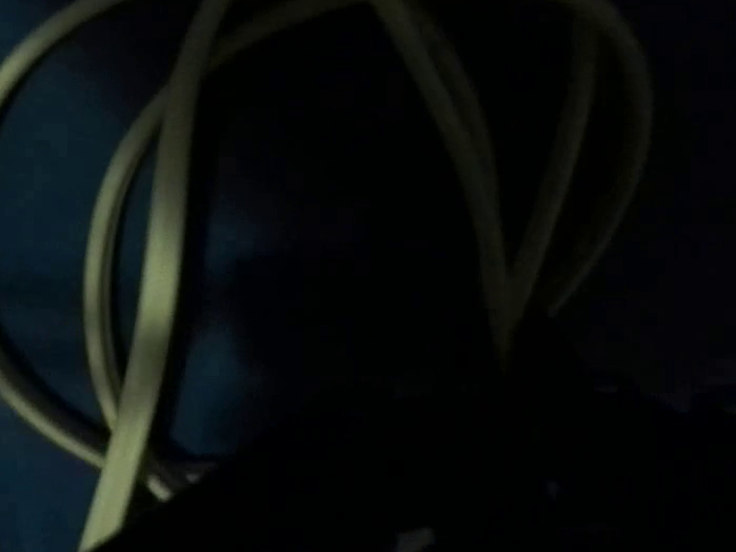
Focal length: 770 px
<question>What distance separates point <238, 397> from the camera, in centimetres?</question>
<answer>Roughly 17.7 centimetres</answer>
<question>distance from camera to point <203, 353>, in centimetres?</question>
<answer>Roughly 17.1 centimetres</answer>
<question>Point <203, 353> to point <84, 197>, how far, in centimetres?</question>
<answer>Roughly 4.2 centimetres</answer>
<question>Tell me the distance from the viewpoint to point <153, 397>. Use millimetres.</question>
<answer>Roughly 155 millimetres</answer>
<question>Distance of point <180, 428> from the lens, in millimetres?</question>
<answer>Roughly 180 millimetres</answer>
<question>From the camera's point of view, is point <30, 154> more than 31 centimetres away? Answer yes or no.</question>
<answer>No</answer>
